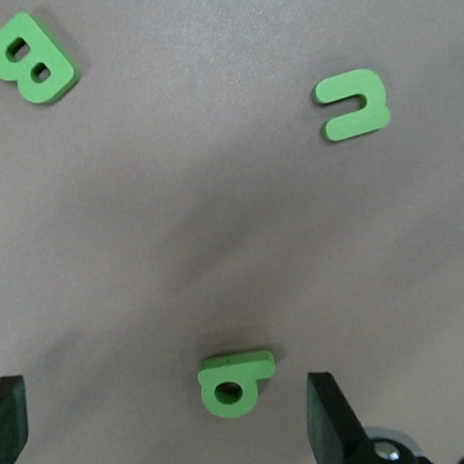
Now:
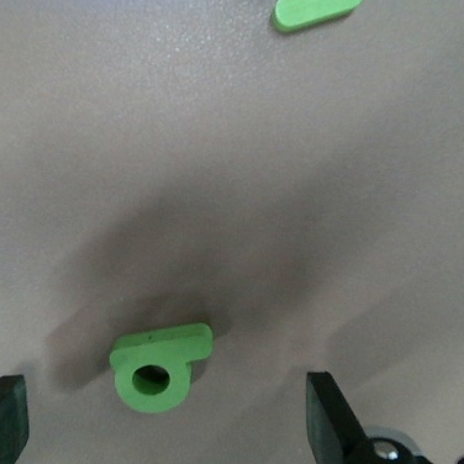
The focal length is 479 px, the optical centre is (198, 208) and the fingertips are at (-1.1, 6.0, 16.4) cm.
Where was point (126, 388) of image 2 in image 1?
[209, 398]
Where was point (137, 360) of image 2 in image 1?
[218, 378]
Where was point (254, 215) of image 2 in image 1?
[306, 270]
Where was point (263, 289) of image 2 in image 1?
[315, 325]
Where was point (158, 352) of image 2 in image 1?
[234, 372]
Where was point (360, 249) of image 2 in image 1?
[388, 296]
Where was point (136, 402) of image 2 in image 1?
[216, 409]
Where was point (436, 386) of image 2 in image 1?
[442, 401]
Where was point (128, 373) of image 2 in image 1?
[212, 387]
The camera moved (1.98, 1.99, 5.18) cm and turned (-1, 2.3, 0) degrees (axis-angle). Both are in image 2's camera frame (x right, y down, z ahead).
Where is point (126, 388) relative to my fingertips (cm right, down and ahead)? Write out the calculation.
Match in image 1: (209, 398)
Lens distortion: small
With the camera's turn undone = (209, 398) rotated by (1, -2.3, 0) degrees = (190, 388)
Parallax in x = 190 - 126 = 64 px
Pixels from centre = 190 - 198 = -8 px
Depth = (focal length * move right - pixels from centre * move ahead) / parallax = (479 * 1.98 - (-8) * 5.18) / 64 = (948.42 - (-41.44)) / 64 = 989.86 / 64 = 15.5 cm
Right of the camera = (x - centre x) * depth / focal length = (126 - 198) * 15.5 / 479 = -2.3 cm
Down from the camera = (y - centre y) * depth / focal length = (388 - 208) * 15.5 / 479 = 5.8 cm
Offset = (right, down, depth) - fingertips = (-2.3, 5.8, 15.5) - (-1.1, 6.0, 16.4) = (-1.2, -0.2, -0.9) cm
Between the fingers? yes
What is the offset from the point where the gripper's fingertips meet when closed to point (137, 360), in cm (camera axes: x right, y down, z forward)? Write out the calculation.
Match in image 1: (218, 378)
Lens distortion: small
With the camera's turn undone = (218, 378) rotated by (1, -2.3, 0) degrees = (199, 369)
Parallax in x = 199 - 137 = 62 px
Pixels from centre = 199 - 198 = 1 px
Depth = (focal length * move right - pixels from centre * move ahead) / parallax = (479 * 1.98 - 1 * 5.18) / 62 = (948.42 - 5.18) / 62 = 943.24 / 62 = 15.2 cm
Right of the camera = (x - centre x) * depth / focal length = (137 - 198) * 15.2 / 479 = -1.9 cm
Down from the camera = (y - centre y) * depth / focal length = (360 - 208) * 15.2 / 479 = 4.8 cm
Offset = (right, down, depth) - fingertips = (-1.9, 4.8, 15.2) - (-1.1, 6.0, 16.4) = (-0.8, -1.2, -1.2) cm
Between the fingers? maybe
